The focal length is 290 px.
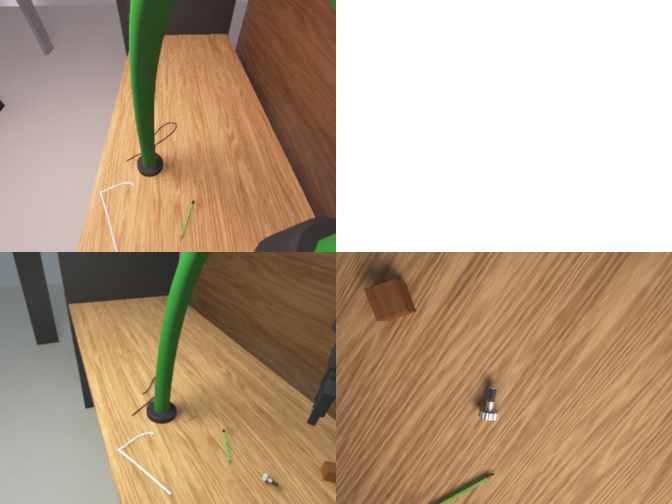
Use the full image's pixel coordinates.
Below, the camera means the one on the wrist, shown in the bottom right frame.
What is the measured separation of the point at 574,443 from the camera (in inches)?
14.08

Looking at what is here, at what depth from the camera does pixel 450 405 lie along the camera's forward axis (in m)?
0.35

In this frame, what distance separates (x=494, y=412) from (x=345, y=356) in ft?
0.61

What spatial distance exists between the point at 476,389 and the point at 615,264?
0.21 metres

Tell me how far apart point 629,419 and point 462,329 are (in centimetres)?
22.9

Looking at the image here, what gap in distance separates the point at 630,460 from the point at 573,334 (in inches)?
6.98

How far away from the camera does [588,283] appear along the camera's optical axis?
317 mm

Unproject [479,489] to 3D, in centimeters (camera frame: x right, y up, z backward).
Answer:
(-3.2, -14.5, -37.1)

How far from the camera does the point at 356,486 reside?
0.37 meters

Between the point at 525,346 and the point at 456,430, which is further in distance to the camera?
the point at 456,430

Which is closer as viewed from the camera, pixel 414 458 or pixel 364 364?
pixel 364 364

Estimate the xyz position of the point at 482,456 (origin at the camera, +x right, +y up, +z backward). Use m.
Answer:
(-0.028, -0.099, -0.361)

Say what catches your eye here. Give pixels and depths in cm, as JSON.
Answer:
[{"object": "pencil", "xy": [465, 489], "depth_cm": 36.3}, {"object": "cube", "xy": [390, 300], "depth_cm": 28.8}, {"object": "bolt", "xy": [489, 407], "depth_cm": 33.0}]

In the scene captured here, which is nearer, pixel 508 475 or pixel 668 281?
pixel 668 281

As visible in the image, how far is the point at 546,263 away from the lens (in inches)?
12.30

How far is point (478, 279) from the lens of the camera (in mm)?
316

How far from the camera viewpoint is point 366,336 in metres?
0.33

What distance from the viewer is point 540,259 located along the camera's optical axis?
1.022ft
